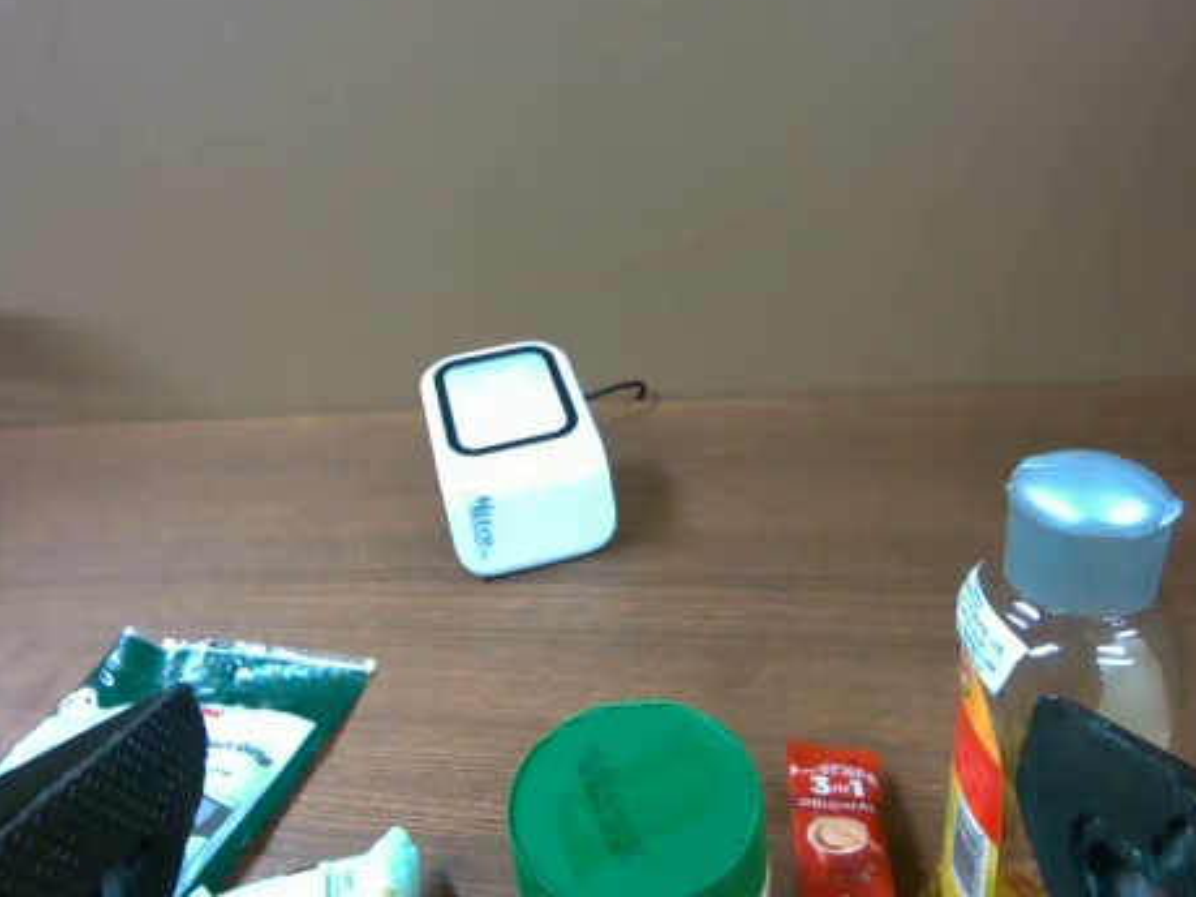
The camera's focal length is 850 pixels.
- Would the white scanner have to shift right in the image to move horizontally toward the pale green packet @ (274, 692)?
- No
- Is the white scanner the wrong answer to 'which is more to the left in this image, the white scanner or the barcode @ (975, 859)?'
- No
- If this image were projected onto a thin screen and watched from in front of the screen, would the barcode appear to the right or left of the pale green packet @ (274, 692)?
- Right
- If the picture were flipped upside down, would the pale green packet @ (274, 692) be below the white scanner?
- No
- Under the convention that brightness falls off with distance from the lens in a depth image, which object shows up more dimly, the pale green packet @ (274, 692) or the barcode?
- The pale green packet
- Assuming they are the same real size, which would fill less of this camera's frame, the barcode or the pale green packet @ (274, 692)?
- The pale green packet
